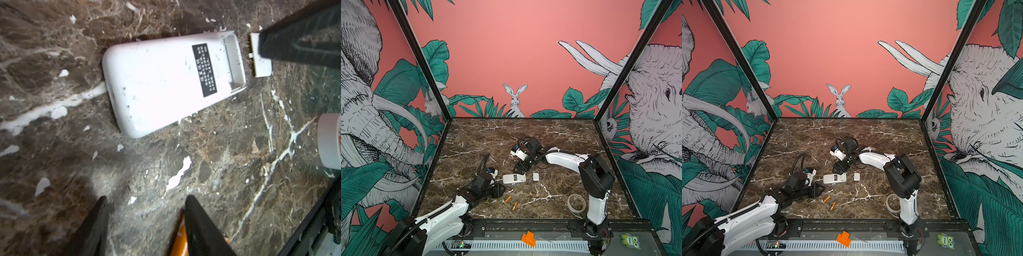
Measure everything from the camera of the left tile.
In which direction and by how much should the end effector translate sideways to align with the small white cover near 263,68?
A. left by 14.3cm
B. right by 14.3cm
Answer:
B.
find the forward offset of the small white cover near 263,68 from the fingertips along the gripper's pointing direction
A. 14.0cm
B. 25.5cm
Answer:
A.
